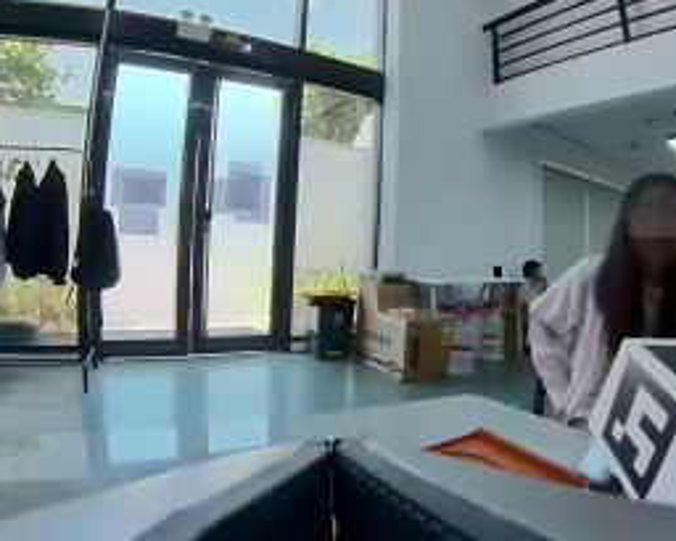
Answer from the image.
What's the distance to the spot at (381, 220) from the camera position? (in m)
Answer:
3.71 m.
Say the depth of the spot at (624, 96). (in m)
Answer:
2.63 m.
At what distance from the camera does the spot at (621, 77) appear? (in m)
Answer:
2.62 m.
